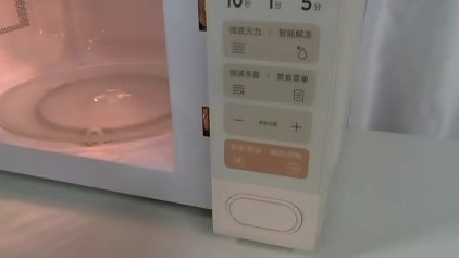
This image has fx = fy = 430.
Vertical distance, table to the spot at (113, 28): 8.7 cm
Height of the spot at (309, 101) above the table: 13.2 cm
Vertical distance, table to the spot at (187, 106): 11.8 cm
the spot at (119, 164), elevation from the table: 4.7 cm
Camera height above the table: 23.5 cm
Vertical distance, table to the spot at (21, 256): 0.0 cm
